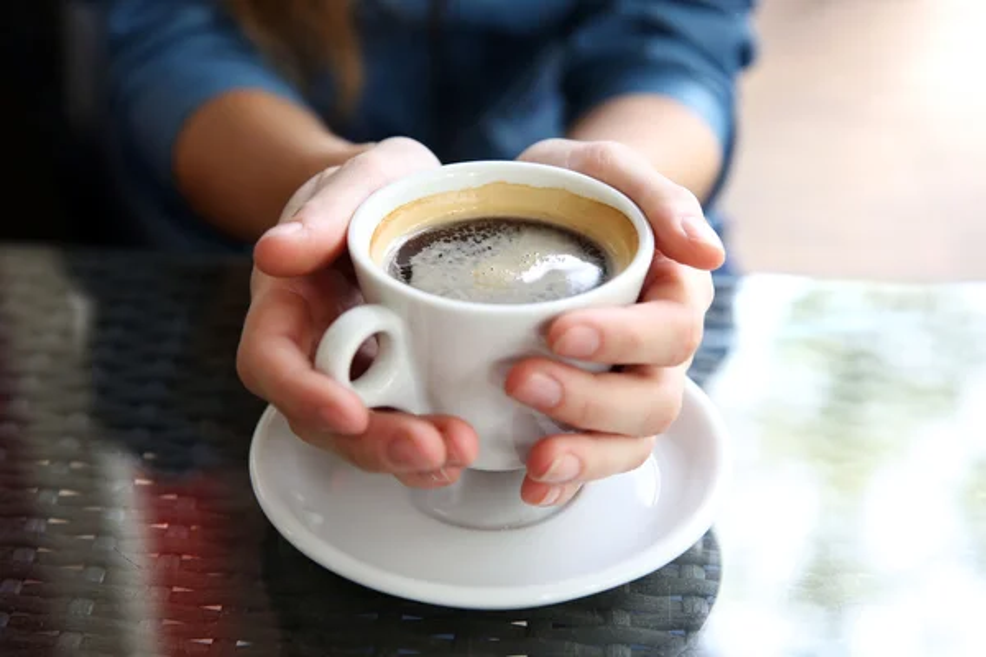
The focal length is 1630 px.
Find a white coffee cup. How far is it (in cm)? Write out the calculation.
Location: (474, 332)
Opposite edges: (428, 506), (539, 165)
Size in pixels = √((539 − 428)² + (506 − 165)²) = 359 px
Actual size ≈ 10.5 cm
Distance = focal length × actual size ÷ size in pixels = 1630 × 10.5 ÷ 359 = 47.7 cm
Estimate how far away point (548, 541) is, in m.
0.497
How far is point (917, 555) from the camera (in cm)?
51.5
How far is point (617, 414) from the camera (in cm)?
47.8
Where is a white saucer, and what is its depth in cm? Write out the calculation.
Location: (493, 559)
Opposite edges: (276, 526), (710, 516)
Size in pixels = √((710 − 276)² + (526 − 516)²) = 434 px
Actual size ≈ 13.3 cm
Distance = focal length × actual size ÷ size in pixels = 1630 × 13.3 ÷ 434 = 50.0 cm
